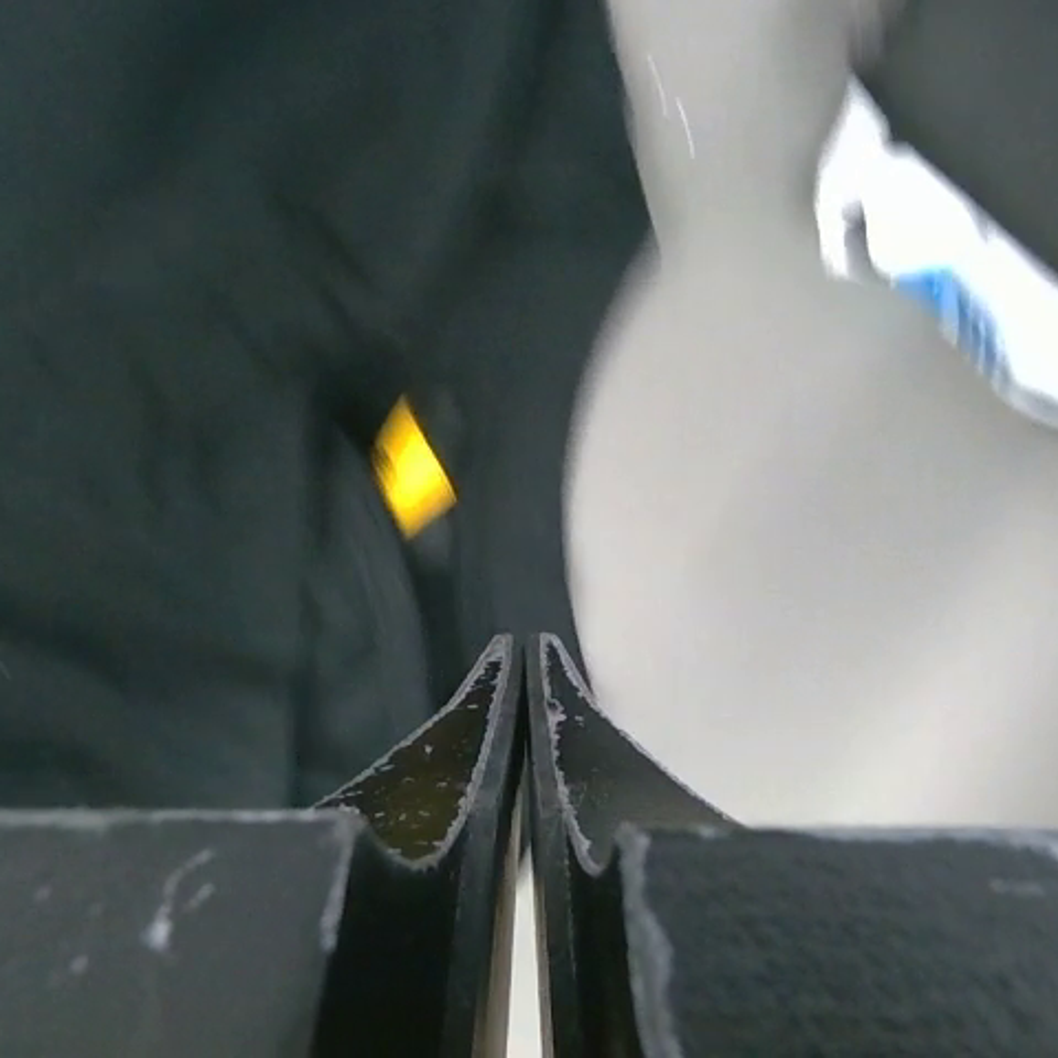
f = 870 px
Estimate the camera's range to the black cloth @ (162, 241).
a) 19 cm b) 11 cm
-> a
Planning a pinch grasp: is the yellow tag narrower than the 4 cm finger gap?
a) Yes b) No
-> a
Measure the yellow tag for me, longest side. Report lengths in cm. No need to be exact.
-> 3 cm
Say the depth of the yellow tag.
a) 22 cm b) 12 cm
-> a
